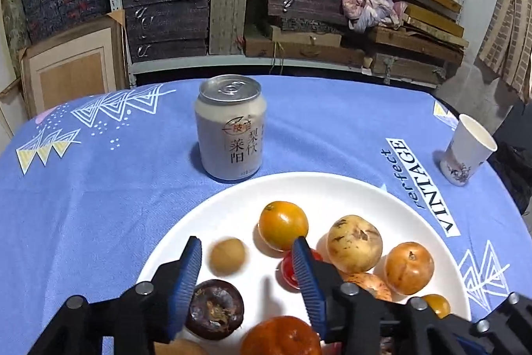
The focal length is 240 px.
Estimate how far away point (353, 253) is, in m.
0.15
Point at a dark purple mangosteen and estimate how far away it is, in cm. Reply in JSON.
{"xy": [215, 309], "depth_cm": 13.3}
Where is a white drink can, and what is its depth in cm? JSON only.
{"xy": [230, 129], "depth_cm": 19.4}
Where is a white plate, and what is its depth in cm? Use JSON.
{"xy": [328, 192], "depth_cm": 20.1}
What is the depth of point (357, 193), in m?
0.20
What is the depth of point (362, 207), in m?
0.20
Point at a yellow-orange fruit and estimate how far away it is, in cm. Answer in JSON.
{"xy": [283, 225], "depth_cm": 16.4}
